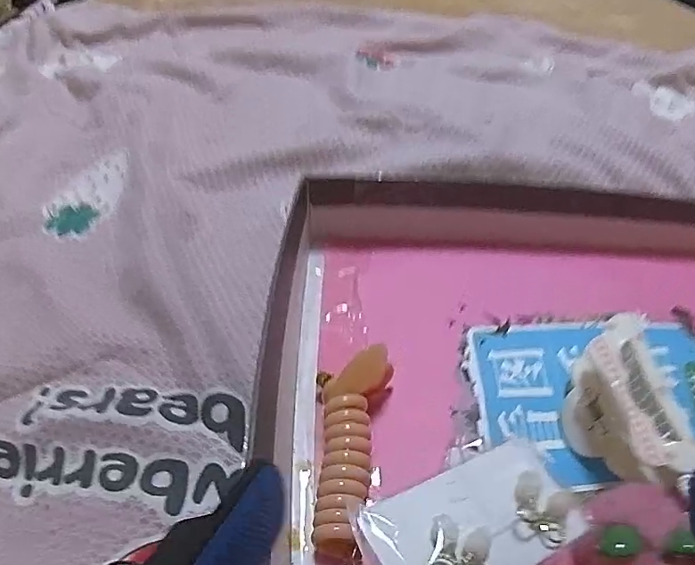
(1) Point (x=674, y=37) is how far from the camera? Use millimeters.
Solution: 681
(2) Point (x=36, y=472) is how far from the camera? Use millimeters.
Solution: 193
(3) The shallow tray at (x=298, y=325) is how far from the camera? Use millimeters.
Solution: 246
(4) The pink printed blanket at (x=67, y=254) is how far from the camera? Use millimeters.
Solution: 275
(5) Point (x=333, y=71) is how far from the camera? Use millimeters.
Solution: 414
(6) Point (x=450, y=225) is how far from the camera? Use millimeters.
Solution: 285
